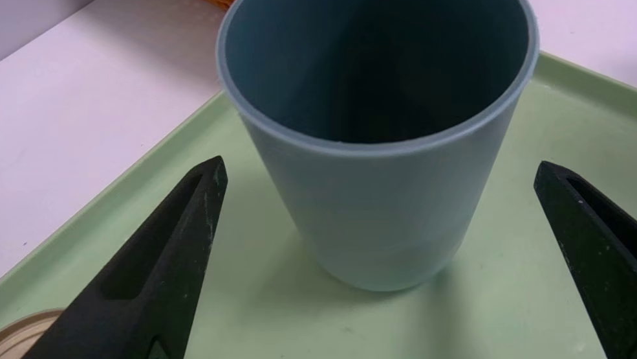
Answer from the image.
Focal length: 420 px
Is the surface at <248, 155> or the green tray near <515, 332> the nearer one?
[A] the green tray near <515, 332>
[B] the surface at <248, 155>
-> A
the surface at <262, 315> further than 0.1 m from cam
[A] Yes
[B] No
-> A
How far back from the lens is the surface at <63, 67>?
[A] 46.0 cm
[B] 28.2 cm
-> B
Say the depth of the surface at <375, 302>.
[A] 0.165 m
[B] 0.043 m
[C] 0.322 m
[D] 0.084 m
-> A
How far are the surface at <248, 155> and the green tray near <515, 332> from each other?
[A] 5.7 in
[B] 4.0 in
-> A
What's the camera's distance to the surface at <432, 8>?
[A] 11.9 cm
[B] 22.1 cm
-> A
